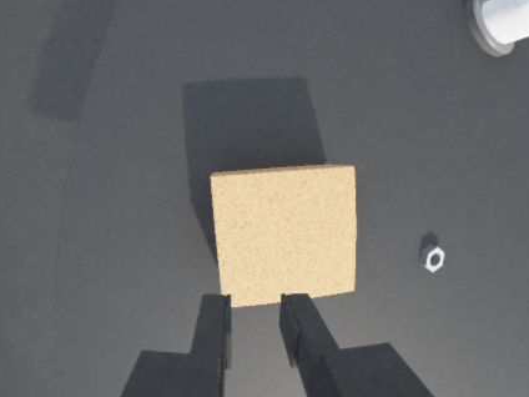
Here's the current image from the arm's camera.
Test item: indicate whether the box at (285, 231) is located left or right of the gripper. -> That's right.
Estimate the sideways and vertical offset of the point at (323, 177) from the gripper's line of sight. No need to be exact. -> Move 58 millimetres to the right and 49 millimetres up to align with the point at (323, 177).
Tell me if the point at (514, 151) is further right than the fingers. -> Yes.
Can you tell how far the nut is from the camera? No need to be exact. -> Its depth is about 301 millimetres.
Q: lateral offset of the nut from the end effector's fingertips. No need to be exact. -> It comes to 226 millimetres to the right.
